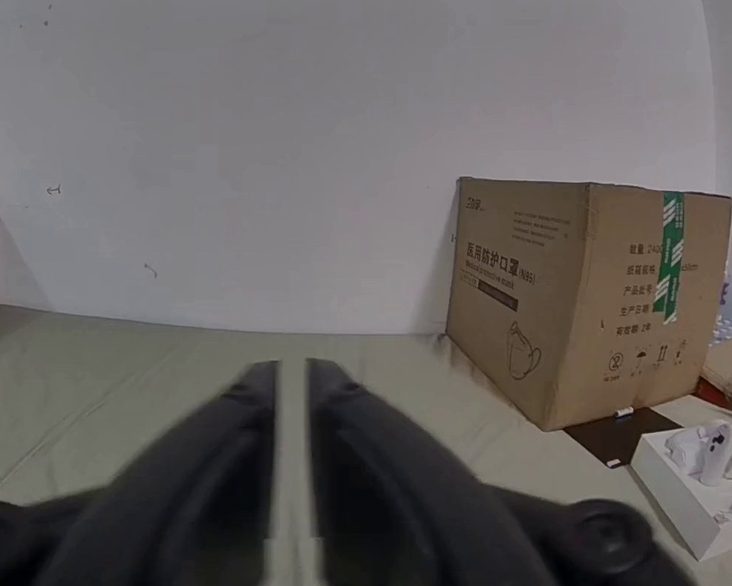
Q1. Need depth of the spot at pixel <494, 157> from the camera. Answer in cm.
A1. 126.7 centimetres, roughly.

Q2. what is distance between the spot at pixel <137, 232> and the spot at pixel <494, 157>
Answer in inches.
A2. Approximately 44.4 inches.

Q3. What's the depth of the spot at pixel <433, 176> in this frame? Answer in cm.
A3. I'd estimate 124.1 centimetres.

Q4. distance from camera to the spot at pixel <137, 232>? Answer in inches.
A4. Maybe 43.2 inches.

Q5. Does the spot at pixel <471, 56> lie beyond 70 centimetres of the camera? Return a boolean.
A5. true

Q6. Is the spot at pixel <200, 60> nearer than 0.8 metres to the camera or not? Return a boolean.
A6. false

